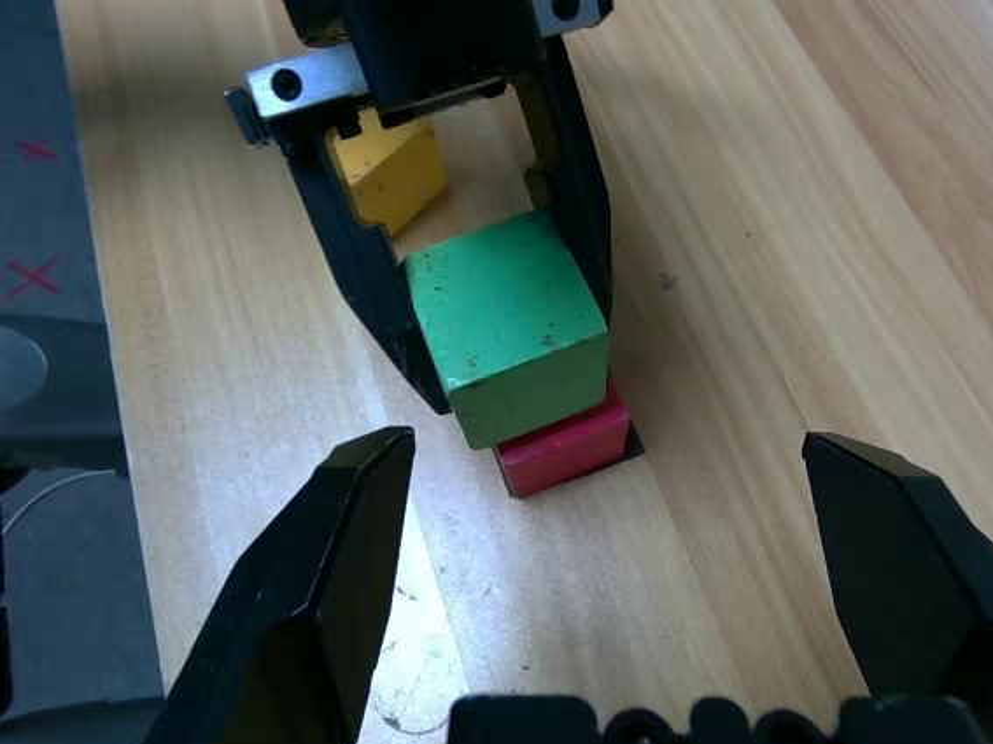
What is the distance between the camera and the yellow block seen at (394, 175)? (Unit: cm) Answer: approximately 26.1 cm
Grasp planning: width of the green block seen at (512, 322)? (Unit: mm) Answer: approximately 42 mm
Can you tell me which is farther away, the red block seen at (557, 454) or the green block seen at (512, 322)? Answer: the red block
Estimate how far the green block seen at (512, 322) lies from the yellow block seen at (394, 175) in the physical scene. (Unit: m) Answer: approximately 0.122 m
